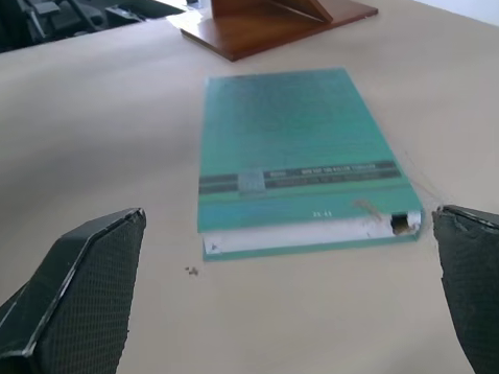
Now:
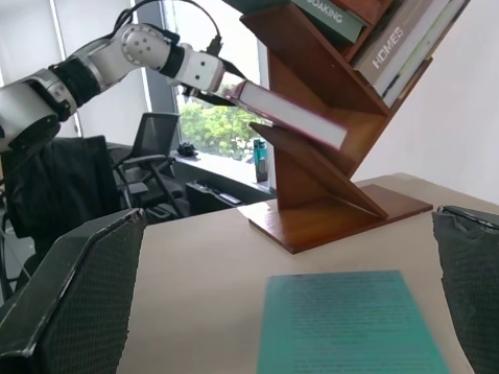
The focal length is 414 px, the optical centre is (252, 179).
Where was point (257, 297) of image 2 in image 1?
[196, 102]
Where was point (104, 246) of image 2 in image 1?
on the gripper
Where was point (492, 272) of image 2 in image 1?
on the gripper
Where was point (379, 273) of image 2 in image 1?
[323, 73]
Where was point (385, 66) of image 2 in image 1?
out of view
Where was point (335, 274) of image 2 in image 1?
[278, 75]
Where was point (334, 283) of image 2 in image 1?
[277, 83]
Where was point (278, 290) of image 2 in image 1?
[218, 93]
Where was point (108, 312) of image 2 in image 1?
on the gripper
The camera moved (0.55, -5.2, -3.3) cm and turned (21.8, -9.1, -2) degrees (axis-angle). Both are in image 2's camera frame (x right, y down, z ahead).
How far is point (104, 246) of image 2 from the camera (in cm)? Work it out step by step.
Same point in image 1: it moves with the camera, so can't triangulate
Depth ≈ 7.7 cm
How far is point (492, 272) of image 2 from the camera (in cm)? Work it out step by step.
Same point in image 1: it moves with the camera, so can't triangulate
Depth ≈ 7.6 cm
